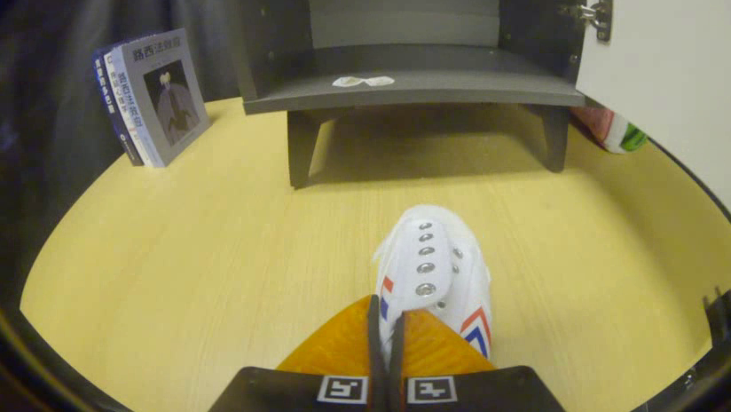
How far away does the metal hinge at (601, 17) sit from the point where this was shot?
approx. 5.4 inches
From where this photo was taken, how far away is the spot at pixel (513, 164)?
approx. 12.9 inches
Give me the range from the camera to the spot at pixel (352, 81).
approx. 9.9 inches
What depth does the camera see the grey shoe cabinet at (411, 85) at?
approx. 9.1 inches
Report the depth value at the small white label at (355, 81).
approx. 9.9 inches
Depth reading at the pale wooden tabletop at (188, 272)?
approx. 10.0 inches
